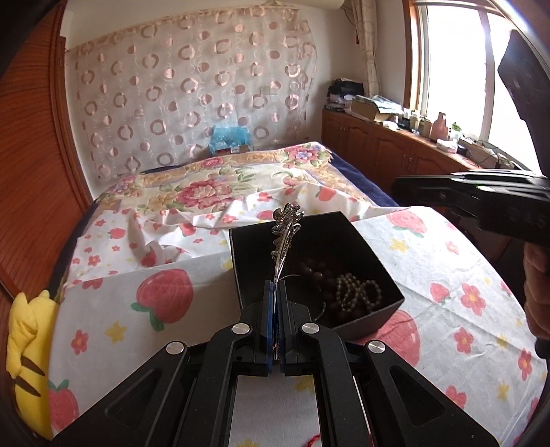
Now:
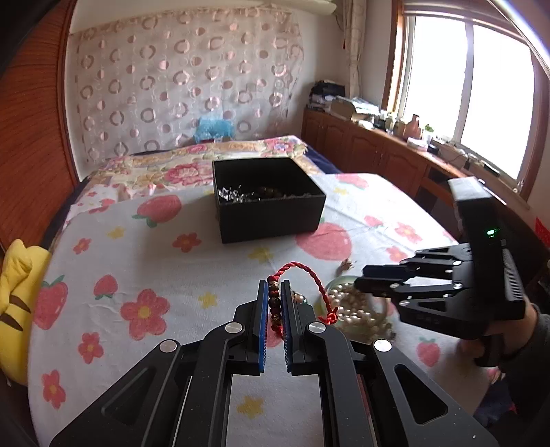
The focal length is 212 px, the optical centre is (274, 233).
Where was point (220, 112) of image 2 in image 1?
[235, 119]
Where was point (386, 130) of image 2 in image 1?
[411, 130]
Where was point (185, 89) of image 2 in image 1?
[194, 97]
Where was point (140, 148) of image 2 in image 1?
[153, 161]
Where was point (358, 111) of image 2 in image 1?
[381, 111]
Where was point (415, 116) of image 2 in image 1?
[441, 114]
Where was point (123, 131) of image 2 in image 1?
[133, 146]
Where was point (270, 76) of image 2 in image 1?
[284, 77]
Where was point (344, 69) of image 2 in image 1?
[360, 65]
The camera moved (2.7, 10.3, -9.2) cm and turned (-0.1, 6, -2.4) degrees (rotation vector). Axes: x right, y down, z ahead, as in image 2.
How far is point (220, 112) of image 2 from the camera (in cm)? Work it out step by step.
In image 1: (235, 119)
Lens distortion: too large to triangulate
Depth ≈ 177.1 cm
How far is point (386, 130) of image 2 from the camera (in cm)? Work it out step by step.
In image 1: (411, 130)
Lens distortion: too large to triangulate
Depth ≈ 147.9 cm
